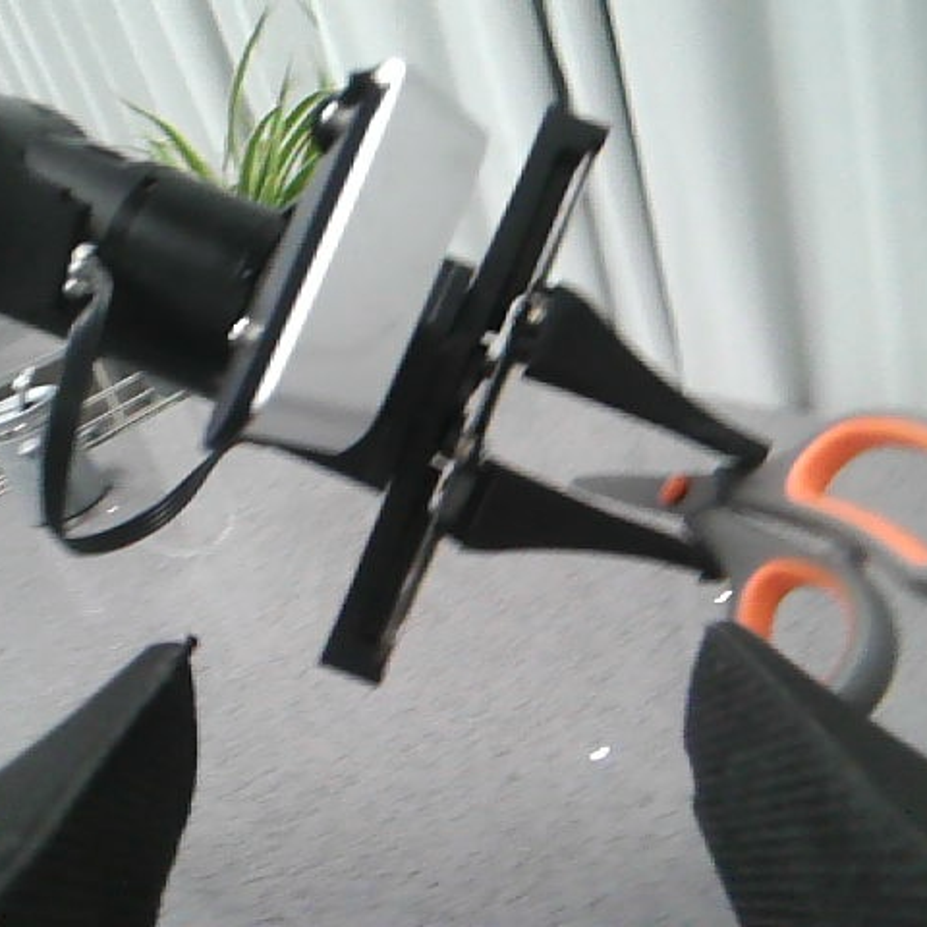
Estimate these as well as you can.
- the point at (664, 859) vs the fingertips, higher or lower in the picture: Lower
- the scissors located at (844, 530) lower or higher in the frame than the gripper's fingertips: Higher
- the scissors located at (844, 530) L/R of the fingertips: Right
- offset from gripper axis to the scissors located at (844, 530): Right 9.7 cm / down 2.9 cm
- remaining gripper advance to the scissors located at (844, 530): 10.7 cm
